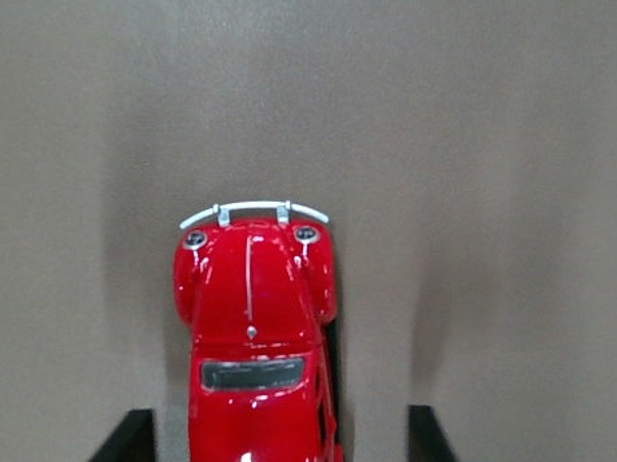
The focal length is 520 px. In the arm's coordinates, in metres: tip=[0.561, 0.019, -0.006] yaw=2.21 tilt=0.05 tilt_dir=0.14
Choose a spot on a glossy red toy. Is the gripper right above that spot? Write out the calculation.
Glossy red toy: at (255, 303)
Going straight down, the gripper lands at: (282, 425)
Gap right in the image ≈ -0.004 m
Gap up in the image ≈ 0.047 m
Image right, in the arm's axes = (cos(yaw), sin(yaw)) = (cos(2.21), sin(2.21)) = (-0.597, 0.803)
Image up, in the arm's axes = (-sin(yaw), cos(yaw)) = (-0.803, -0.597)
Move = gap right × image right + gap up × image up = -0.004 × (-0.597, 0.803) + 0.047 × (-0.803, -0.597) = (-0.035, -0.031) m
New position = tip + move = (0.561, 0.019) + (-0.035, -0.031) = (0.526, -0.012) m
Length of the move = √((-0.035)² + (-0.031)²) = 0.047 m
Lined up (within 0.02 m)? 0.047 ≥ 0.02, so no
